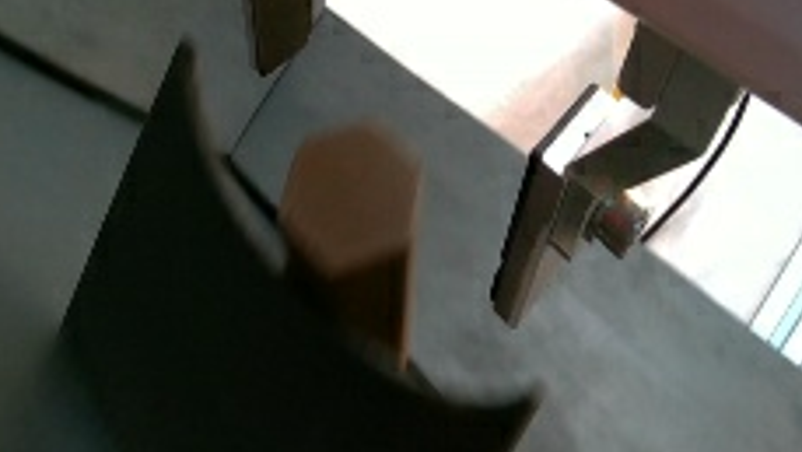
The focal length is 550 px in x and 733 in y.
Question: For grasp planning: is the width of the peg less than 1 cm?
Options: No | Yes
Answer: No

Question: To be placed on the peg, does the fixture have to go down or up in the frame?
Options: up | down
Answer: up

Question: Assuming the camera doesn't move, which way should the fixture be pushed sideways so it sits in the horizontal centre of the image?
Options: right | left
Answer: right

